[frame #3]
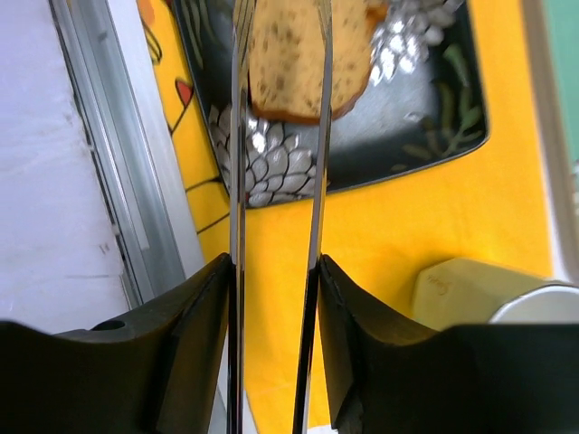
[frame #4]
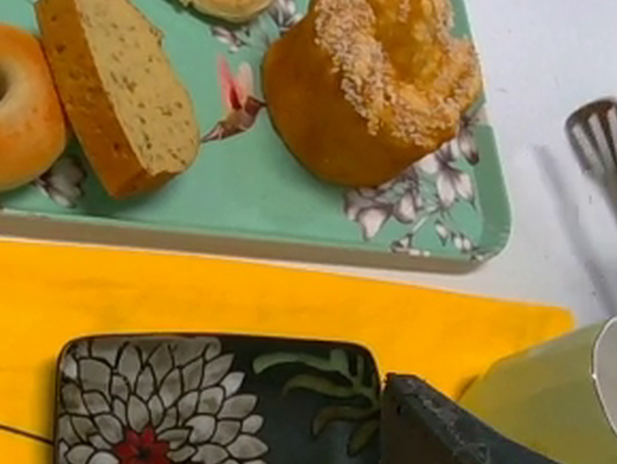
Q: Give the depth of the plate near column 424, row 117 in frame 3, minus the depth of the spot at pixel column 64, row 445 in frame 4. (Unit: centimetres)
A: -10.3 cm
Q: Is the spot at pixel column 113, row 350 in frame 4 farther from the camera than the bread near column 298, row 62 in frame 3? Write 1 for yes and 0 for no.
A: 1
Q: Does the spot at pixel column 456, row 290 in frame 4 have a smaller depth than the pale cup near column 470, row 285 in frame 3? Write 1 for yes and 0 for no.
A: 0
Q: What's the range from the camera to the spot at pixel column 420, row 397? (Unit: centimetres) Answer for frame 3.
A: around 4.3 cm
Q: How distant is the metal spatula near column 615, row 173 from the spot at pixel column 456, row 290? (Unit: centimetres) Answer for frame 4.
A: around 16.6 cm
